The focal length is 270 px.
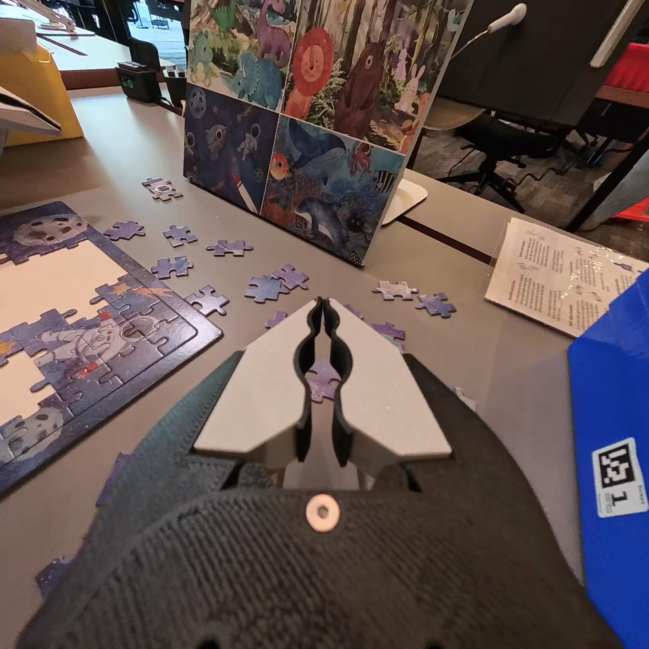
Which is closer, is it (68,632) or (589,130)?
(68,632)

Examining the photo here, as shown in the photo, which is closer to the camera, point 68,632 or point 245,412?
point 68,632

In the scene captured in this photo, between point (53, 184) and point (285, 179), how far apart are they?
0.311 m

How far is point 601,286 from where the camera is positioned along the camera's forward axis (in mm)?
323

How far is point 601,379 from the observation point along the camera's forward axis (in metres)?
0.196

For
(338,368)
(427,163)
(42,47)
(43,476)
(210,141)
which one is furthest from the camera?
(427,163)

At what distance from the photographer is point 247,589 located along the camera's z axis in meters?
0.041

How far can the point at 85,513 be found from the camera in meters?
0.148

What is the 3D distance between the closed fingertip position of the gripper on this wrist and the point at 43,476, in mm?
192

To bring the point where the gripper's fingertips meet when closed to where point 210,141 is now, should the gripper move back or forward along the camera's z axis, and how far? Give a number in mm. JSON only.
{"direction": "forward", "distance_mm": 197}

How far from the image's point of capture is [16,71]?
1.194 feet

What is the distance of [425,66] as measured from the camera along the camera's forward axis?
22.0 cm

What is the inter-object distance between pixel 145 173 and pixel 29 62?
19.1 centimetres

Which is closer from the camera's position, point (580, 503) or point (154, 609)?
point (154, 609)

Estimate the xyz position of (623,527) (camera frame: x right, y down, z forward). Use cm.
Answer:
(15.4, 10.4, 14.0)

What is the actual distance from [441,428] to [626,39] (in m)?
0.309

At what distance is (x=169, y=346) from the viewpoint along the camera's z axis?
218 millimetres

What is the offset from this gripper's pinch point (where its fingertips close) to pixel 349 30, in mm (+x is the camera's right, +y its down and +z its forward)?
(22, -244, 87)

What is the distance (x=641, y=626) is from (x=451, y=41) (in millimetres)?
357

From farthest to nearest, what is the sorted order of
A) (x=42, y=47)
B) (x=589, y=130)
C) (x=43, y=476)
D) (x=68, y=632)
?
1. (x=589, y=130)
2. (x=42, y=47)
3. (x=43, y=476)
4. (x=68, y=632)

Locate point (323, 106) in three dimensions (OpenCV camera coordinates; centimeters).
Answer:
(-0.1, -21.6, 27.0)

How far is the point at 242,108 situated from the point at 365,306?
10.68 inches

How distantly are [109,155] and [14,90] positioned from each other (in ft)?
0.396

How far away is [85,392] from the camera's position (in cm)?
18.8

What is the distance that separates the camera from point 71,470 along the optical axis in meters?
0.161

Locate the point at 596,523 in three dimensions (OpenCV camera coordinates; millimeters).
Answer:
(155, 114, 155)

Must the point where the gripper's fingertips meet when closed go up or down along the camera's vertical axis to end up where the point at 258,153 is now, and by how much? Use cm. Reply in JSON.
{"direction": "up", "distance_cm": 18.7}
